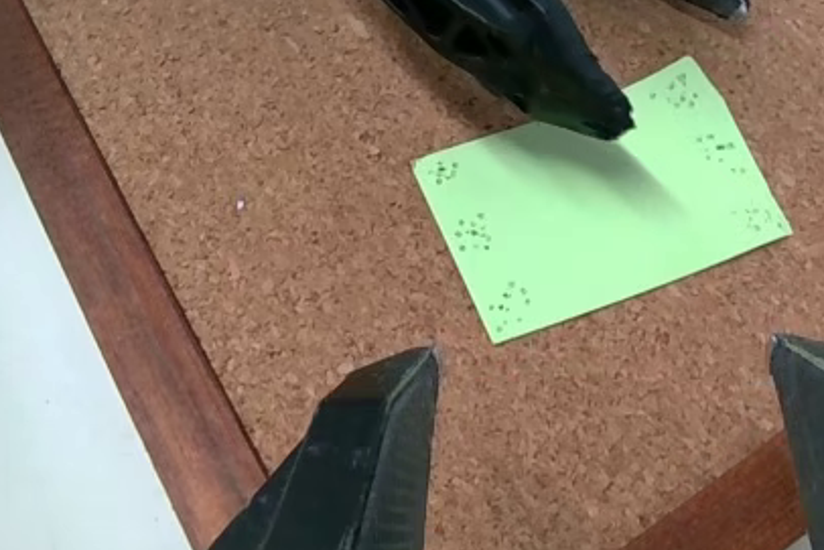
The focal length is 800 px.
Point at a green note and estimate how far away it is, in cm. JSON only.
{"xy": [565, 224], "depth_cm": 18.2}
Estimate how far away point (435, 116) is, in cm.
19.5
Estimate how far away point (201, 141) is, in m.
0.192
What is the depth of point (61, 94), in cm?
19.8
